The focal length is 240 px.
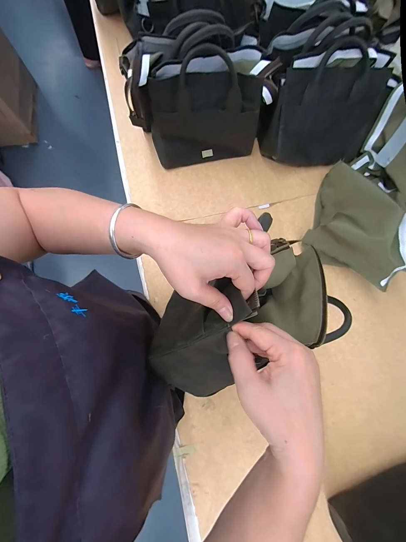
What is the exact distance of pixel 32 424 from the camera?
152 mm

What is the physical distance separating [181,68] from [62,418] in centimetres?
56.7

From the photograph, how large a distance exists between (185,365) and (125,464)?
0.426 feet

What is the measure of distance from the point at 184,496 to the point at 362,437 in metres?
0.37

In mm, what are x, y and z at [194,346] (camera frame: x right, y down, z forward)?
(-10, 87, 278)

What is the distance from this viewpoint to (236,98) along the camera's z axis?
49.7 cm

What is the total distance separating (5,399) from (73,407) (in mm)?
47

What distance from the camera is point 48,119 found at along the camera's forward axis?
1.45m

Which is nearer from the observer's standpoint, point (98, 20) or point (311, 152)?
point (311, 152)

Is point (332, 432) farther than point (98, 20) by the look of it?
No

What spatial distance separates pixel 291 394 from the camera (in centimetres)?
18.7

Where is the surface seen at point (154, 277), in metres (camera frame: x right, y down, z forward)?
(-0.110, 0.016, 0.551)

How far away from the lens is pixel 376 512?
0.40 meters

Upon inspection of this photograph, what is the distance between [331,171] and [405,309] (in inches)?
14.65

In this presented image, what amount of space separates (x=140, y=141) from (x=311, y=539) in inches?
37.12

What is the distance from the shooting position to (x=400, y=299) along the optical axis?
0.57 m

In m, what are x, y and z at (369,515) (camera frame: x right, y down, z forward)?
(0.272, 0.400, 0.396)

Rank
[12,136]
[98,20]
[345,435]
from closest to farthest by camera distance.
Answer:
[345,435] → [98,20] → [12,136]

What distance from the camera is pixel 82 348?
0.22 m

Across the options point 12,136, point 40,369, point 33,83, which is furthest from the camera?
point 33,83

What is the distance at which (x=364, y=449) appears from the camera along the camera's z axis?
1.593 ft

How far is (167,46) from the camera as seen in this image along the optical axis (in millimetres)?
467

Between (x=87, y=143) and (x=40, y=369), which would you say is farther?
(x=87, y=143)
